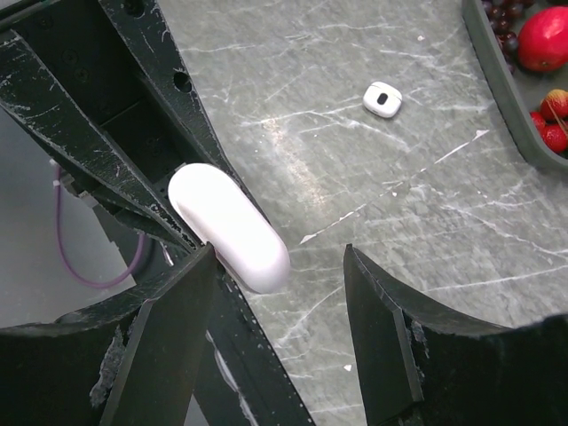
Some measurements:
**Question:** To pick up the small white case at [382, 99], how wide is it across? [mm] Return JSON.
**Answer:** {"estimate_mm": 54}

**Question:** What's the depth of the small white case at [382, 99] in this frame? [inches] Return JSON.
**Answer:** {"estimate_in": 19.9}

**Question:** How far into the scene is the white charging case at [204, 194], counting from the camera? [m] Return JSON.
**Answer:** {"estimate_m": 0.145}

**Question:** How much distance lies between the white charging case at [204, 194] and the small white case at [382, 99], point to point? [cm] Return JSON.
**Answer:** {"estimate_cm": 42.6}

